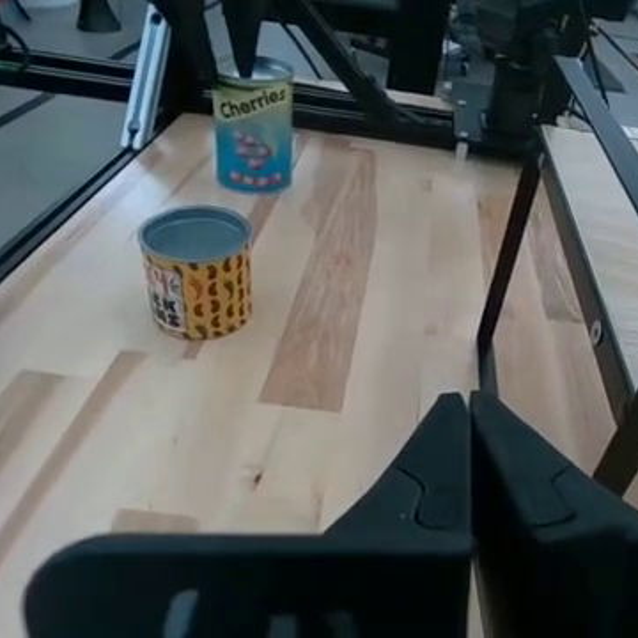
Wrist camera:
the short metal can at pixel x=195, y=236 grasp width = 5.9 centimetres
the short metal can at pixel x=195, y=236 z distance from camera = 36.3 centimetres
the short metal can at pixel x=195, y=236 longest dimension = 8.7 centimetres
